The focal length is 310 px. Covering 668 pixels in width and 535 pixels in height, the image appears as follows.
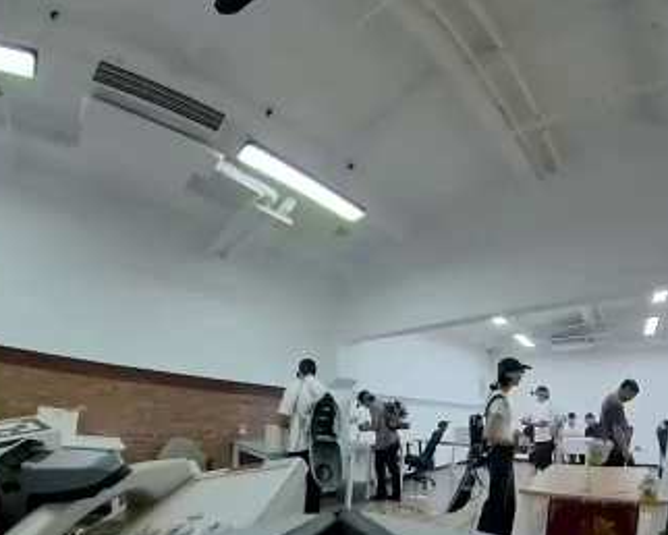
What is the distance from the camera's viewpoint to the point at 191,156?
2241mm

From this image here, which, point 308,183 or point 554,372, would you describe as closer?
point 308,183

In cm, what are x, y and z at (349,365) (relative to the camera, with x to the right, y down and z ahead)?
(22.3, 139.0, 428.5)

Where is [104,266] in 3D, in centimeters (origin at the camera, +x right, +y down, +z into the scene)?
(-224.8, -12.5, 277.0)

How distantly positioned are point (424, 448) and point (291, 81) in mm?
5348

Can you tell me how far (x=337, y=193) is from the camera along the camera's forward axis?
8.861ft

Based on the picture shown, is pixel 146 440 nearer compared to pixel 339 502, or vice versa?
pixel 146 440

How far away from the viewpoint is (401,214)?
147.52 inches

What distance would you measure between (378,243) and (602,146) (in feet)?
8.84

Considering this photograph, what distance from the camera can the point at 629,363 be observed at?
451.5cm

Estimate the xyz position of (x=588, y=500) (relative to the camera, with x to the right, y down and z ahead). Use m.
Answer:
(0.631, 0.517, 0.480)

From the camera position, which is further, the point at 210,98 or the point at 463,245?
the point at 463,245

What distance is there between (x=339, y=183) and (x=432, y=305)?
1.61 m

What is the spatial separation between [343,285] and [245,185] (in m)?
2.45

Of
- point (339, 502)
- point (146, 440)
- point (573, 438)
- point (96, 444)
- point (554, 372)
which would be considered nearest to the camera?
point (96, 444)

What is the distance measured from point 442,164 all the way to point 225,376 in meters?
3.18

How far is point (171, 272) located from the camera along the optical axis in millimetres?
3182

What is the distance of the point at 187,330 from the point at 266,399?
125.6cm

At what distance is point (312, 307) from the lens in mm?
4225

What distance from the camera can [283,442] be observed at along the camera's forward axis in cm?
280.5

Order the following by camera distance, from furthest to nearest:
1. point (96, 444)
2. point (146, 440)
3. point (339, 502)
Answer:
point (339, 502) → point (146, 440) → point (96, 444)

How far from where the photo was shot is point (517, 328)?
219.63 inches

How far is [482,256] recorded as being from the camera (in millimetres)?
3080
